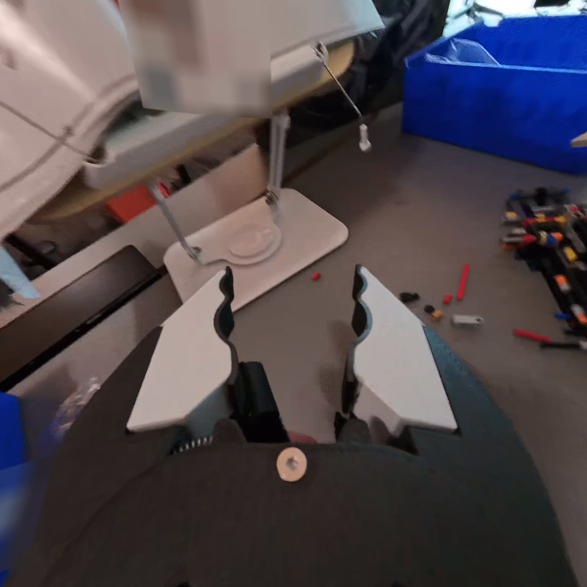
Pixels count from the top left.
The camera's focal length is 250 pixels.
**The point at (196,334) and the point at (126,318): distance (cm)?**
28.0 centimetres

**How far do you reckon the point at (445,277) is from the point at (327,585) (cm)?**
28.2 centimetres

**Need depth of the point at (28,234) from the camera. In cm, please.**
204.5 centimetres

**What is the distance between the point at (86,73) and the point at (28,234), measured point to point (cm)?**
285.8 centimetres

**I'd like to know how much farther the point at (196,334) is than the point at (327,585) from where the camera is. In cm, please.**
5.0 centimetres

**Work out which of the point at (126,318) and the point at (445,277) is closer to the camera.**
The point at (445,277)

